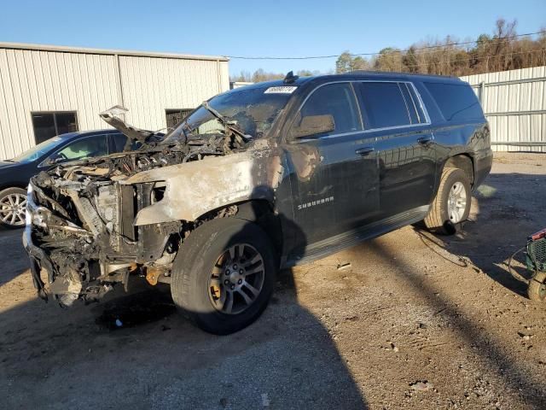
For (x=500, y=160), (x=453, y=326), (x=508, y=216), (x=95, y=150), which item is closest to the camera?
(x=453, y=326)

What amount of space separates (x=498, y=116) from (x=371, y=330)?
15.6 m

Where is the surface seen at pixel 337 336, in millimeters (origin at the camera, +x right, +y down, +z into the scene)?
(506, 1036, 3316)

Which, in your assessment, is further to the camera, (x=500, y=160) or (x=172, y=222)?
(x=500, y=160)

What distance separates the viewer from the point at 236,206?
11.6ft

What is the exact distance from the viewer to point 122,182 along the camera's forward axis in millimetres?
3012

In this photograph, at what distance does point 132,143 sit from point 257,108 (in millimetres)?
1703

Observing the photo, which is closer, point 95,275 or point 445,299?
point 95,275

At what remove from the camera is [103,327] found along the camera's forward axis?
12.0 ft

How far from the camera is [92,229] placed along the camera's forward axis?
121 inches

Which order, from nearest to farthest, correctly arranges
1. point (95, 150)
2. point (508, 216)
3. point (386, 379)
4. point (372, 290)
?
point (386, 379) → point (372, 290) → point (508, 216) → point (95, 150)

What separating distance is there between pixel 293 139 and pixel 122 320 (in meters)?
2.21

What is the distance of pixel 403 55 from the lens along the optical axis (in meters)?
36.6

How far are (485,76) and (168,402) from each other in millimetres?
17627

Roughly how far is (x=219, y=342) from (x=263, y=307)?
0.50 meters

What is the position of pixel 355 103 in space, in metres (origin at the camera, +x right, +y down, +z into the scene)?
(0.85, -1.04, 4.34)

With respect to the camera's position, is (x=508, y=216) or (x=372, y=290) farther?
(x=508, y=216)

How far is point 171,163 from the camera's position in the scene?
3.41 metres

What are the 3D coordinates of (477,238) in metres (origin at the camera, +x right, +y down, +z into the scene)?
(2.73, 0.45, 5.64)

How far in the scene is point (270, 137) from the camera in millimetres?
3645

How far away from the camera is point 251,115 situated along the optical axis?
401 centimetres

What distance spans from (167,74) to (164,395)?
1475cm

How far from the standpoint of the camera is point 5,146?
12.6 m
